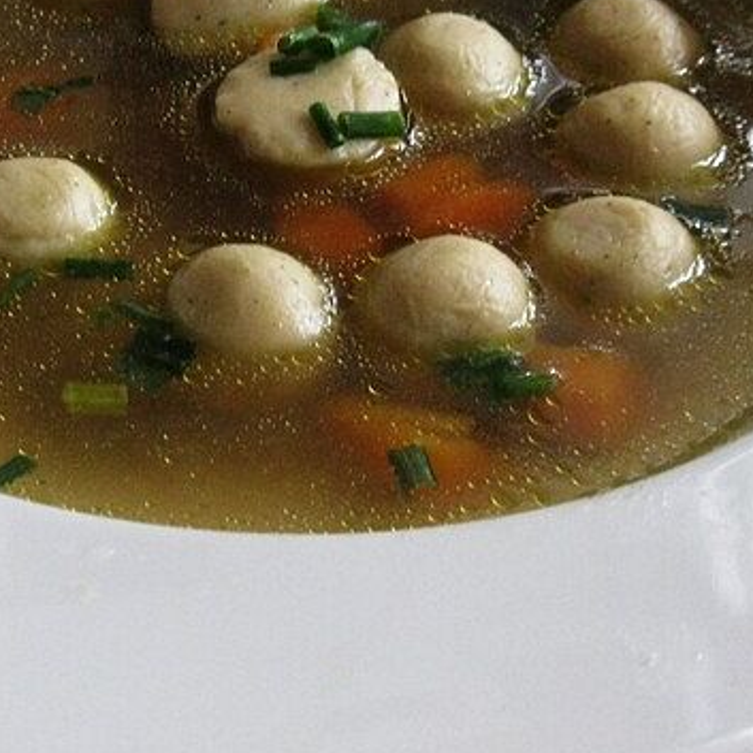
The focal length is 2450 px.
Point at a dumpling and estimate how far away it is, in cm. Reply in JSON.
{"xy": [289, 109], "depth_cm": 35.1}
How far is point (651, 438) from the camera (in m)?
0.31
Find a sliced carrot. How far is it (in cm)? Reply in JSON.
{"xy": [406, 429], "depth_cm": 31.5}
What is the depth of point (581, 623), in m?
0.26
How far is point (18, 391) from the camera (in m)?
0.32
